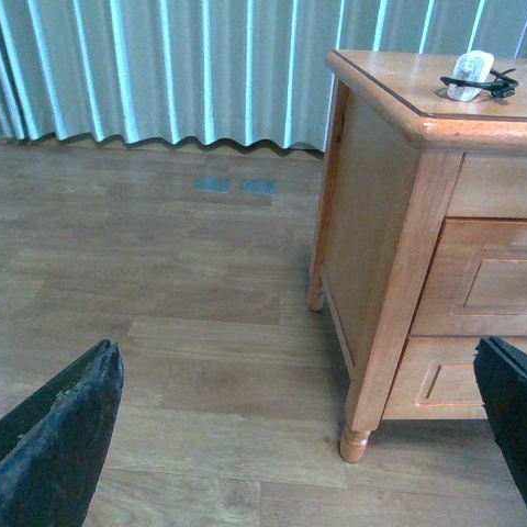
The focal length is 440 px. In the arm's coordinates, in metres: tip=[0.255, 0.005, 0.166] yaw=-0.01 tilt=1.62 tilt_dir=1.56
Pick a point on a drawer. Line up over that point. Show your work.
Drawer: pixel (495, 271)
Going straight down, the gripper lands: below the picture
Gap right in the picture ~ 0.244 m
Gap up in the picture ~ 0.312 m
Picture right, in the arm's axes = (cos(yaw), sin(yaw)) = (cos(-0.01), sin(-0.01)) = (1.000, -0.010)
Picture up, in the arm's axes = (-sin(yaw), cos(yaw)) = (0.010, 1.000)
Move = gap right * picture right + gap up * picture up = 0.244 * (1.000, -0.010) + 0.312 * (0.010, 1.000) = (0.247, 0.310) m
New position = tip + move = (0.255, 0.005) + (0.247, 0.310) = (0.502, 0.315) m
Distance to move = sqrt(0.247**2 + 0.310**2) = 0.396 m
Lined up to begin with (within 0.02 m)? 0.396 >= 0.02, so no
